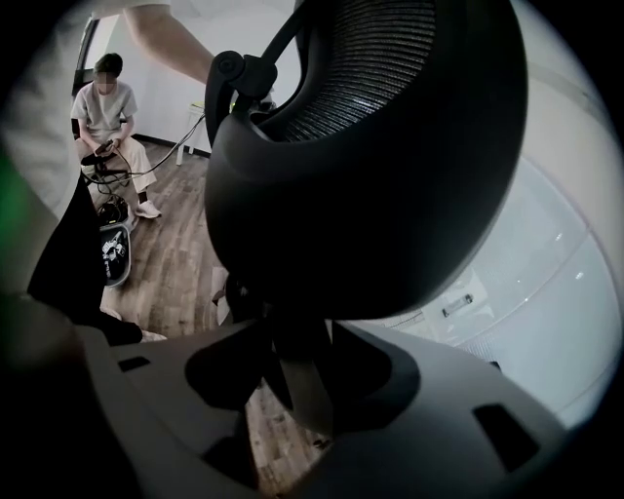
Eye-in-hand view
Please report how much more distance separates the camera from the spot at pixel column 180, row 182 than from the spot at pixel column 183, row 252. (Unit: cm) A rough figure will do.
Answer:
37
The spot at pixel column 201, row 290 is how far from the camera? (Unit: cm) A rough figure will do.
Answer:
88
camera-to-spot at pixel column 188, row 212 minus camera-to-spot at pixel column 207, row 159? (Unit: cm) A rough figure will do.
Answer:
-76
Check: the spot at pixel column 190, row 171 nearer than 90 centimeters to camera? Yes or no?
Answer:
no
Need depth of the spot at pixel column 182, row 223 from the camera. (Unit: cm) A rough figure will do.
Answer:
108
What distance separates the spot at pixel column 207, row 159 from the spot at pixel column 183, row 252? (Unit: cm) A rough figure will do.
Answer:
196
